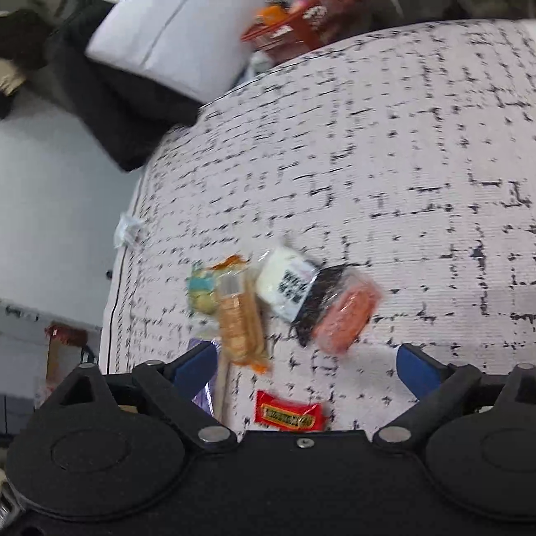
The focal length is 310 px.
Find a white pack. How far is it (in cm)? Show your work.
Location: (285, 285)
Endpoints: (269, 307), (297, 251)
Size in the image = sqrt((297 - 269)^2 + (307 - 251)^2) = 63 px
True size: about 5.1 cm
Depth = focal length * true size / size in the image = 310 * 5.1 / 63 = 25.1 cm
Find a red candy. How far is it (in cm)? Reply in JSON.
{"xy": [289, 414], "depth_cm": 21.7}
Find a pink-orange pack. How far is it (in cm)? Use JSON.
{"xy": [349, 318], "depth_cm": 21.1}
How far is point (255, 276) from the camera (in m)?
0.292
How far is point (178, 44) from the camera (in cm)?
36.6
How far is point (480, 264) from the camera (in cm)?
18.7
